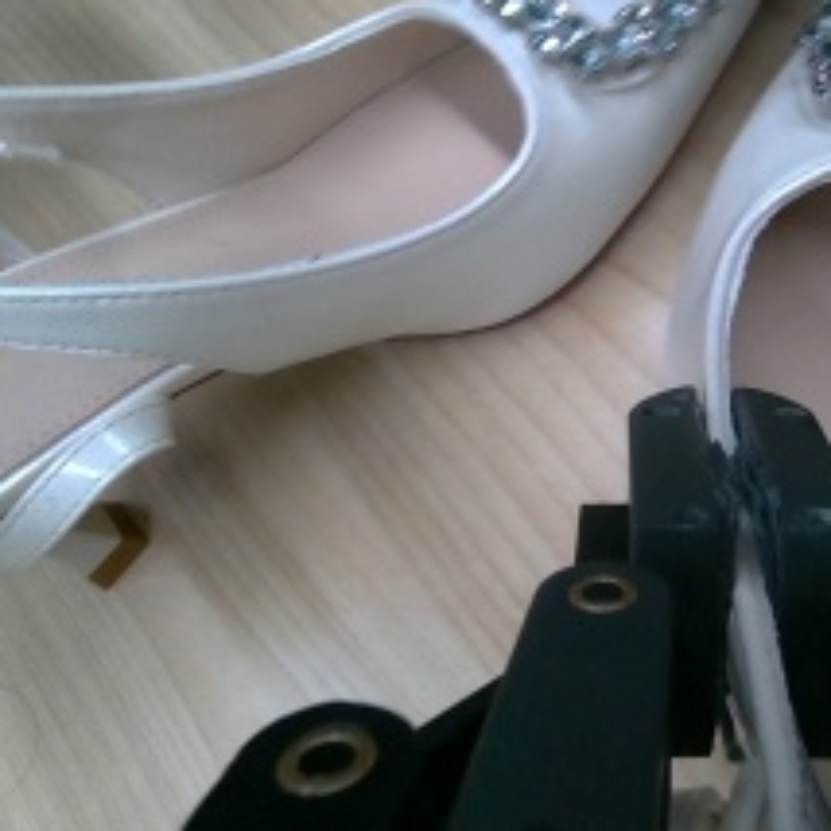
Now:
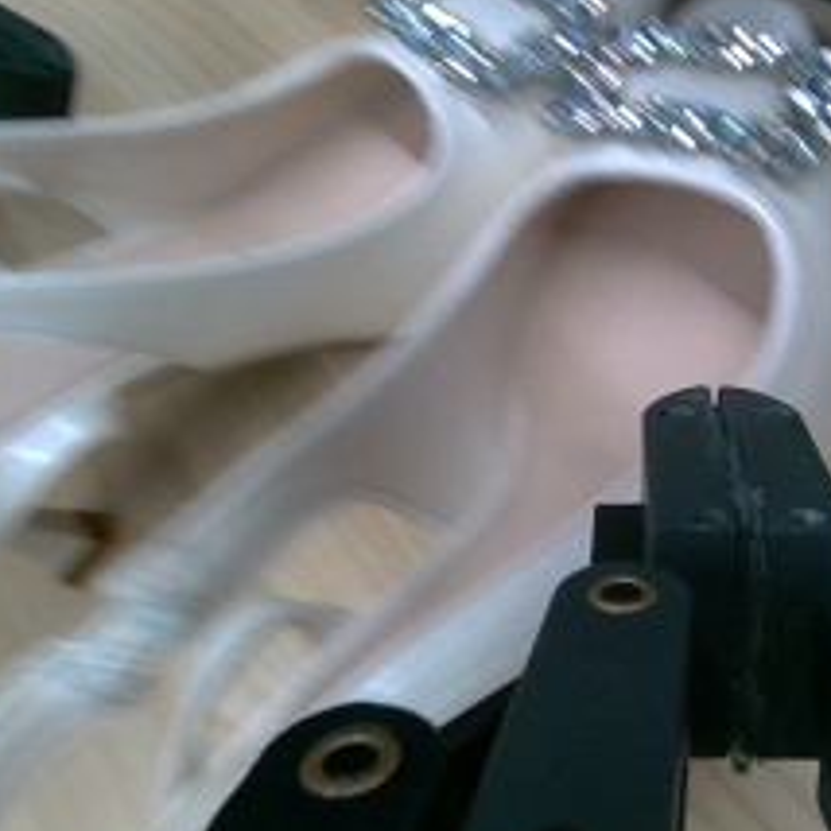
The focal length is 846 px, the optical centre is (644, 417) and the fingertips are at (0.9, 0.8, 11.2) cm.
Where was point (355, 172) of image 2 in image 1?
[419, 148]
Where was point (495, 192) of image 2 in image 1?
[582, 181]
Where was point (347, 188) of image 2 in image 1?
[412, 167]
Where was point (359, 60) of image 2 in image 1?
[420, 19]
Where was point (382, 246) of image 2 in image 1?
[462, 242]
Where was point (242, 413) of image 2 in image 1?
[287, 409]
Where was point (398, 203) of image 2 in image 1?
[481, 195]
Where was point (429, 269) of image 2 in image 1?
[512, 264]
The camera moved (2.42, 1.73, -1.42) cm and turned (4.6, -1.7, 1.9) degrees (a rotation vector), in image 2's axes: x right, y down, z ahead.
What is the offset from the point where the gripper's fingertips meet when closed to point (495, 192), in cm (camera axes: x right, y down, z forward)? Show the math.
In image 1: (582, 181)
Lens distortion: small
Corrected for the turn = (582, 181) rotated by (-4.6, 1.7, -1.9) degrees = (602, 255)
Disparity in x = 602 − 495 = 107 px
Pixels from centre = 602 − 644 = -42 px
Depth = (focal length × move right − pixels from centre × move ahead) / disparity = (846 × 2.42 − (-42) × (-1.42)) / 107 = (2047.32 − 59.64) / 107 = 1987.68 / 107 = 18.6 cm
Right of the camera = (x − centre x) × depth / focal length = (495 − 644) × 18.6 / 846 = -3.3 cm
Down from the camera = (y − centre y) × depth / focal length = (192 − 417) × 18.6 / 846 = -4.9 cm
From the fingertips = (right, down, depth) − fingertips = (-3.3, -4.9, 18.6) − (0.9, 0.8, 11.2) = (-4.2, -5.7, 7.4) cm
Between the fingers? no
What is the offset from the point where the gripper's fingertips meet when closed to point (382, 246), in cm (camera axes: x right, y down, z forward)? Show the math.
In image 1: (462, 242)
Lens distortion: small
Corrected for the turn = (462, 242) rotated by (-4.6, 1.7, -1.9) degrees = (486, 318)
Disparity in x = 486 − 382 = 104 px
Pixels from centre = 486 − 644 = -158 px
Depth = (focal length × move right − pixels from centre × move ahead) / disparity = (846 × 2.42 − (-158) × (-1.42)) / 104 = (2047.32 − 224.36) / 104 = 1822.96 / 104 = 17.5 cm
Right of the camera = (x − centre x) × depth / focal length = (382 − 644) × 17.5 / 846 = -5.4 cm
Down from the camera = (y − centre y) × depth / focal length = (246 − 417) × 17.5 / 846 = -3.5 cm
From the fingertips = (right, down, depth) − fingertips = (-5.4, -3.5, 17.5) − (0.9, 0.8, 11.2) = (-6.3, -4.3, 6.3) cm
Between the fingers? no
